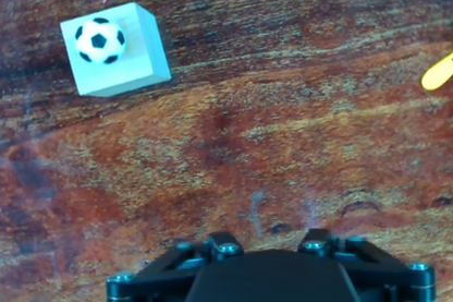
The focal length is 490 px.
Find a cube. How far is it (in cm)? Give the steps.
Pixel: (137, 71)
Edges: (69, 63), (161, 38)
Apparent size = √((161 − 69)² + (63 − 38)²) = 95 px
Physical size ≈ 8.0 cm
Distance = focal length × physical size / apparent size = 490 × 8.0 / 95 = 41.3 cm
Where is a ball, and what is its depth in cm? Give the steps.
Pixel: (99, 35)
Edges: (100, 17), (100, 62)
Apparent size = 62 − 17 = 45 px
Physical size ≈ 3.3 cm
Distance = focal length × physical size / apparent size = 490 × 3.3 / 45 = 35.9 cm
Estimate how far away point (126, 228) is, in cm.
45.1
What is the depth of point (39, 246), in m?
0.453
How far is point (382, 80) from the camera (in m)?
0.443
